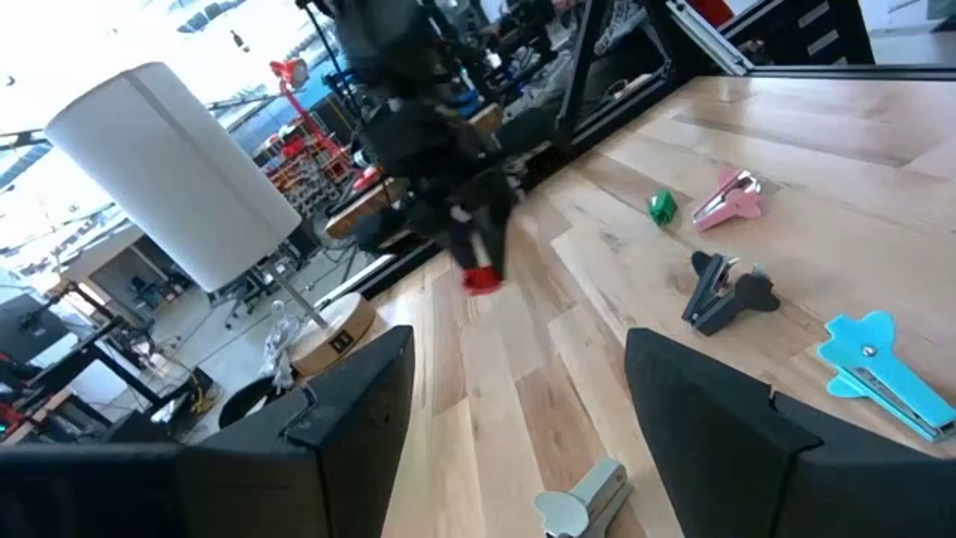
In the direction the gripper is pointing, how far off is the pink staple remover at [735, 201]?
28.0 centimetres
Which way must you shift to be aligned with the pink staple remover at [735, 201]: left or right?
Right
